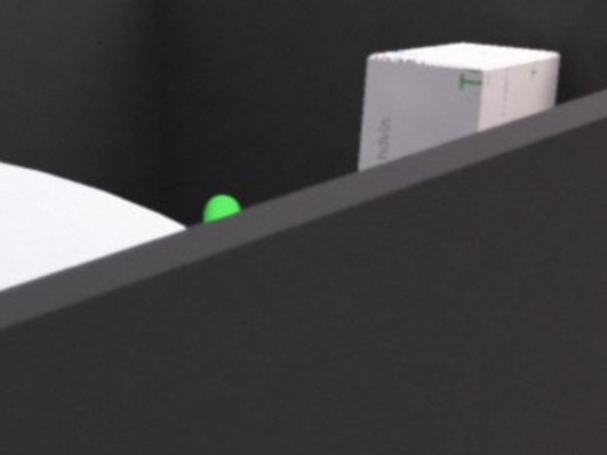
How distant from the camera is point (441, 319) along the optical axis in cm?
32.0

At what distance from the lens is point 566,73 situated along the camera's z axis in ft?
1.59

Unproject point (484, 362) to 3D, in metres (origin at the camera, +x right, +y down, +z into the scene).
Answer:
(0.036, 0.027, 0.335)

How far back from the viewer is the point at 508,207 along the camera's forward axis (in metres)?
0.33

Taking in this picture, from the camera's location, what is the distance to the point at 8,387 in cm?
24.1

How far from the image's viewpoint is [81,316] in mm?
249

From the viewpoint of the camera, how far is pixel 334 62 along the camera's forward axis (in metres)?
0.54

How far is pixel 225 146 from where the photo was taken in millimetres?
584

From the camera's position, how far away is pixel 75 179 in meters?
0.58

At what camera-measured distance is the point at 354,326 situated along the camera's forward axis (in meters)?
0.30
